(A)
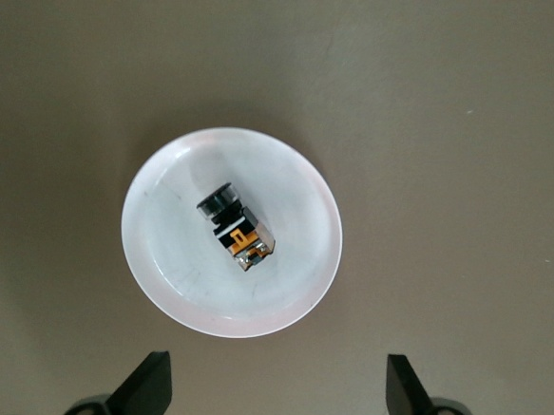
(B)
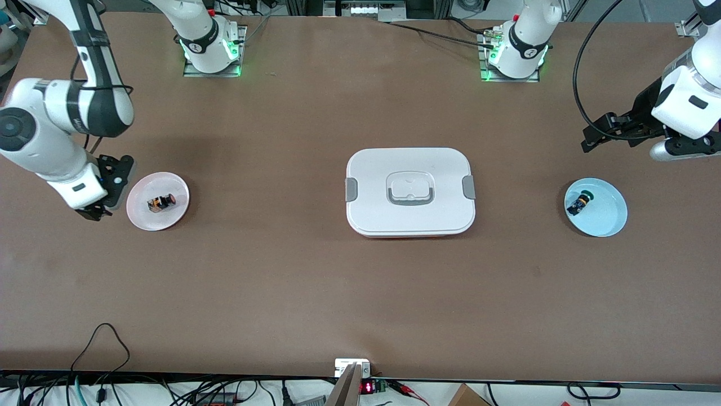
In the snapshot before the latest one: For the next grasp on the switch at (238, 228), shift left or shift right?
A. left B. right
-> A. left
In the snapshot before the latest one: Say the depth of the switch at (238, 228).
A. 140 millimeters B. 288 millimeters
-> B. 288 millimeters
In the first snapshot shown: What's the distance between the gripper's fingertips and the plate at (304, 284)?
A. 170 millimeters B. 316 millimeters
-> A. 170 millimeters
